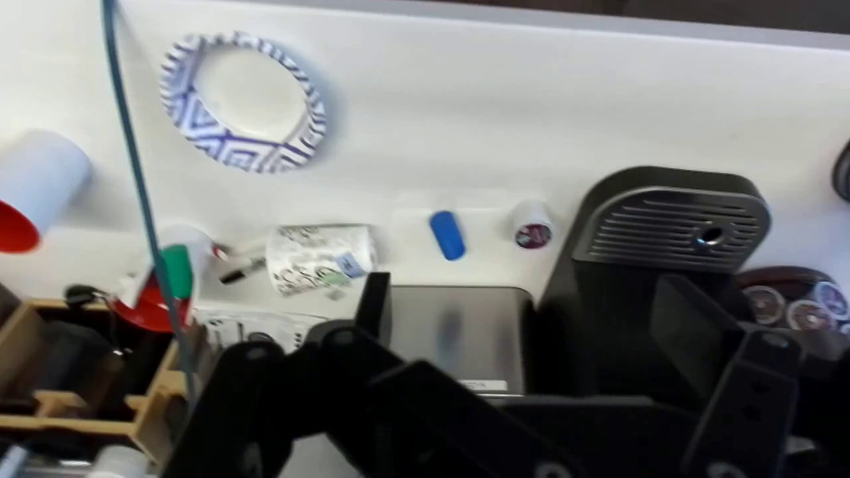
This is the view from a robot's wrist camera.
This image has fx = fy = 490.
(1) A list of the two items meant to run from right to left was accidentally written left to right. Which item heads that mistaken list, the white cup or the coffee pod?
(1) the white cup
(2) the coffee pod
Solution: (1) the white cup
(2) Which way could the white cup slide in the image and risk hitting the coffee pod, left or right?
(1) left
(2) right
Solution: (2) right
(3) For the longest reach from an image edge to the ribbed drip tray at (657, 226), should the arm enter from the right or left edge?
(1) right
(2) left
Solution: (2) left
